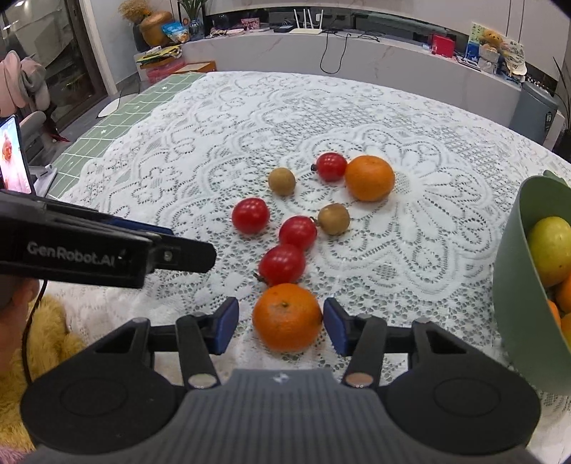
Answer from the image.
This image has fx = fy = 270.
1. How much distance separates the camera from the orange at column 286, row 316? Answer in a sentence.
Relative to the camera, the orange at column 286, row 316 sits at a depth of 152 mm.
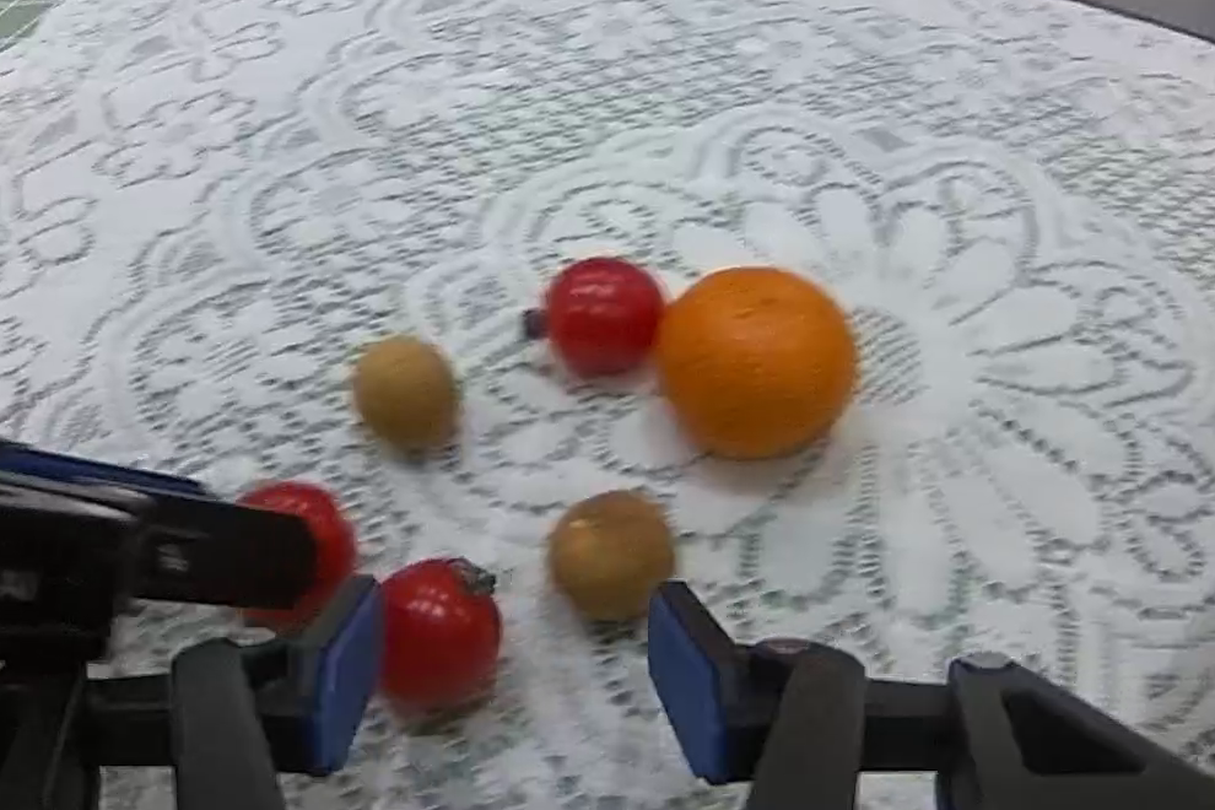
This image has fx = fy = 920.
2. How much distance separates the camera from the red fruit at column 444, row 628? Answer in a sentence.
Relative to the camera, the red fruit at column 444, row 628 sits at a depth of 164 mm.
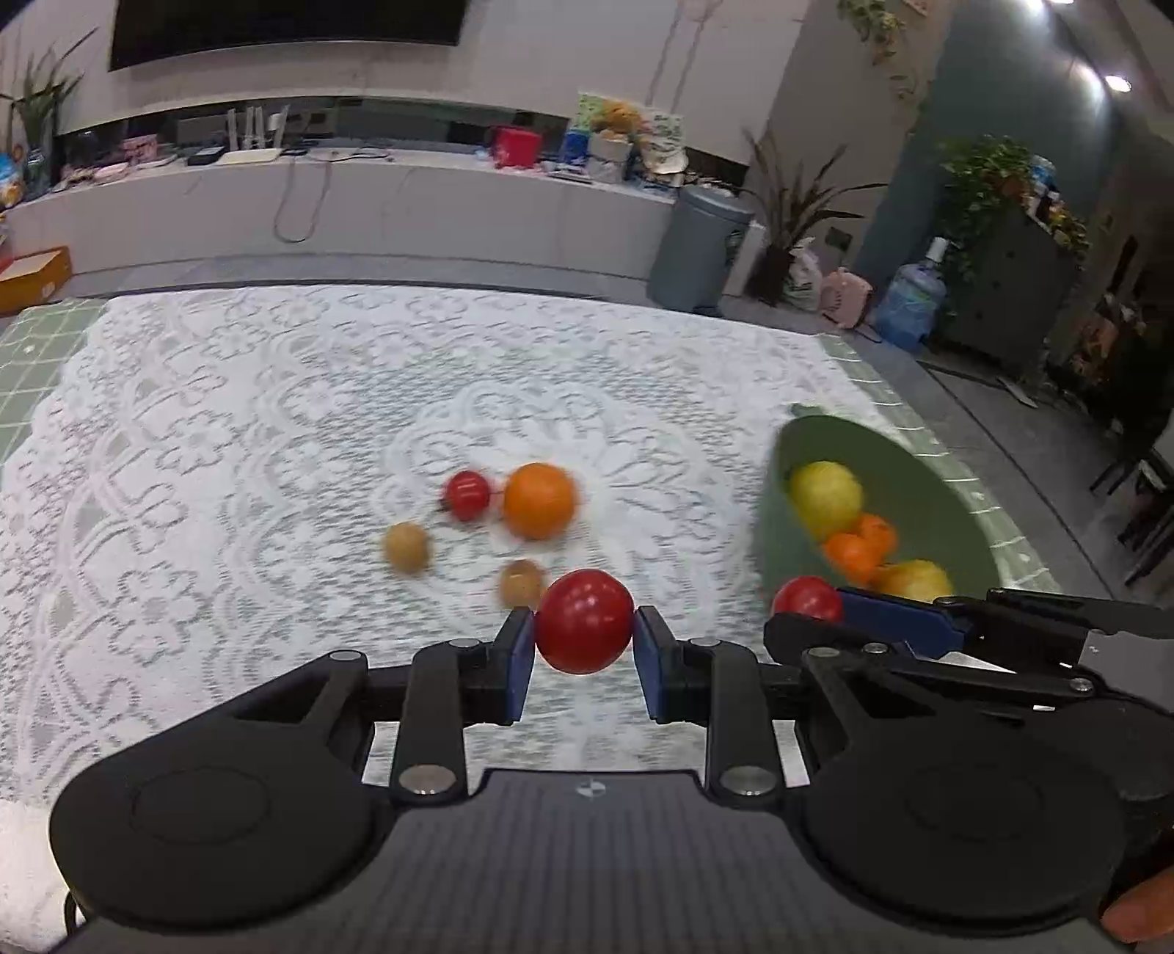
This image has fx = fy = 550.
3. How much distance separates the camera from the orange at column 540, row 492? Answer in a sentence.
Relative to the camera, the orange at column 540, row 492 sits at a depth of 317 mm.
